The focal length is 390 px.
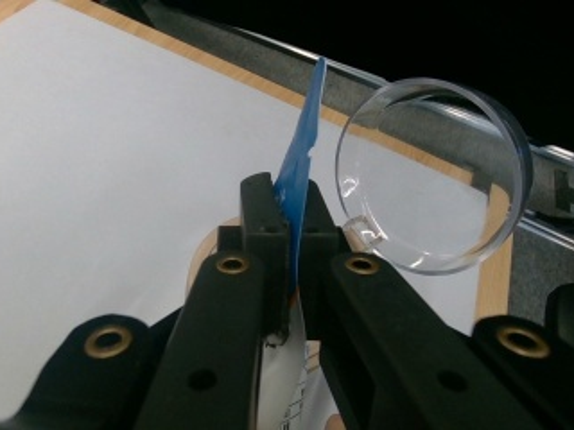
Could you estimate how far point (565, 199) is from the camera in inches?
58.80

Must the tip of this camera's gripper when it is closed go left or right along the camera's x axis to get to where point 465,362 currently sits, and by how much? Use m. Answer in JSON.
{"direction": "right", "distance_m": 0.026}

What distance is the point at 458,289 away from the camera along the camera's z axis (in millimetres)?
326

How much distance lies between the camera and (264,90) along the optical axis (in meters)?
0.407

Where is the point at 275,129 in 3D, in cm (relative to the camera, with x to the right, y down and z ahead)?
(-1.2, -8.1, 37.0)

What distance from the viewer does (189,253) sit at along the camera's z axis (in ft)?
0.921

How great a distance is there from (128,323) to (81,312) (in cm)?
21.2

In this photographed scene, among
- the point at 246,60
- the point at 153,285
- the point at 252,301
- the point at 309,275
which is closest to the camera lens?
the point at 252,301

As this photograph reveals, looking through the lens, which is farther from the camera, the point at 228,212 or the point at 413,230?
the point at 228,212

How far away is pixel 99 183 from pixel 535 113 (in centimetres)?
141.9

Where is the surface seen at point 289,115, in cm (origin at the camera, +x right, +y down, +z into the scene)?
(0.2, -9.8, 38.6)

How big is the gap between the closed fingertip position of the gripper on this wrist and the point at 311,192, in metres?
0.012

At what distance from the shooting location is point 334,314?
0.261ft

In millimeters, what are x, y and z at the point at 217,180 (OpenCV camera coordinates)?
(-58, -29, 322)

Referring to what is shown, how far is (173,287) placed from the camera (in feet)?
0.867

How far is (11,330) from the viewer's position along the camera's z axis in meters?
0.223

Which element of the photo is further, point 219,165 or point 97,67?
point 97,67

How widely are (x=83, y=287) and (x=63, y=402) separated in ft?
0.750

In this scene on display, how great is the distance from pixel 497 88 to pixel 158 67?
1220mm

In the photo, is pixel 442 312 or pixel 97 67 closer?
pixel 442 312

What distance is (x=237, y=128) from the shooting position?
360 mm

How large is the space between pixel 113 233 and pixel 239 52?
135.6 centimetres

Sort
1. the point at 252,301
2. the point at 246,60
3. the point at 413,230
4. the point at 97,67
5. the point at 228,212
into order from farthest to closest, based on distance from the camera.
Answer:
the point at 246,60, the point at 97,67, the point at 228,212, the point at 413,230, the point at 252,301

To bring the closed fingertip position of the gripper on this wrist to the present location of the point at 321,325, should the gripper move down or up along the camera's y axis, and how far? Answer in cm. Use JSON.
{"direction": "down", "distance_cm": 2.2}

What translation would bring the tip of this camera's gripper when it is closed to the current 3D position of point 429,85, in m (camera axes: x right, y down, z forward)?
(0.054, -0.051, 0.039)

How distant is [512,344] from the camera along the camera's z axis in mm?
65

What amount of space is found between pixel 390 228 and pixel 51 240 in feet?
0.740
